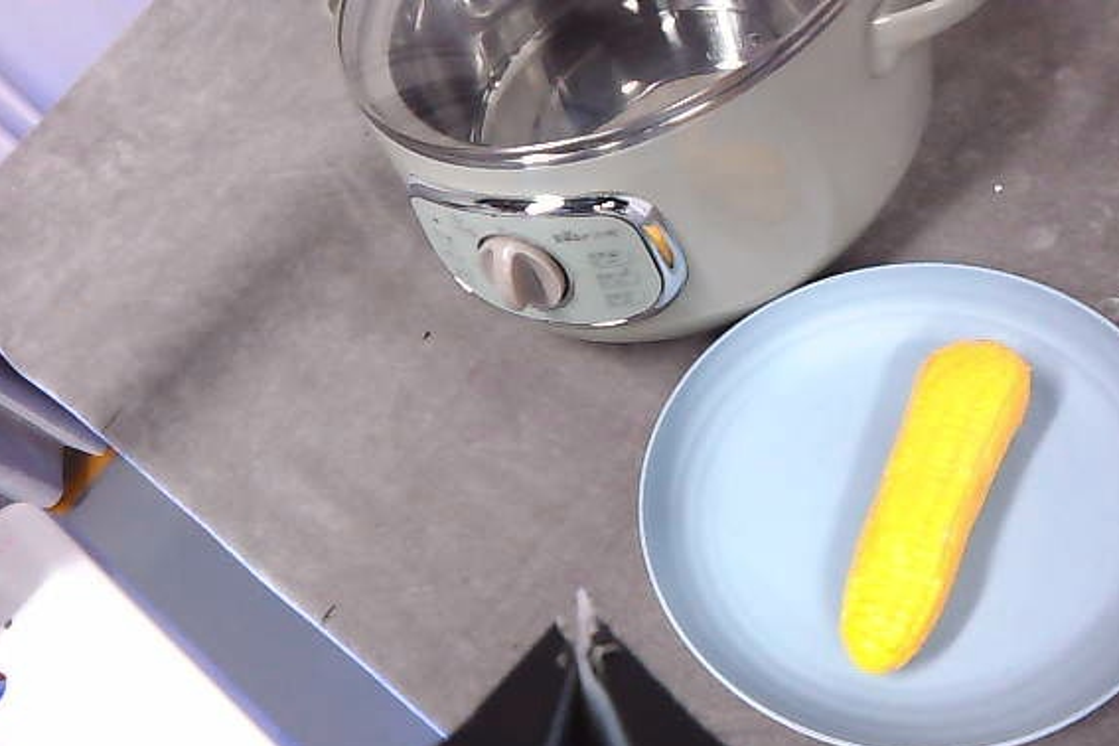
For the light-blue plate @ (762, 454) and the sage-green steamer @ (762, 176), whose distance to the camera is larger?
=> the light-blue plate
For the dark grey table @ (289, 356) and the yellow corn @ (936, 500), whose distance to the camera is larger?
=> the dark grey table
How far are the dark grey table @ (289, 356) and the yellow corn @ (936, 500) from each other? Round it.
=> about 0.36 metres
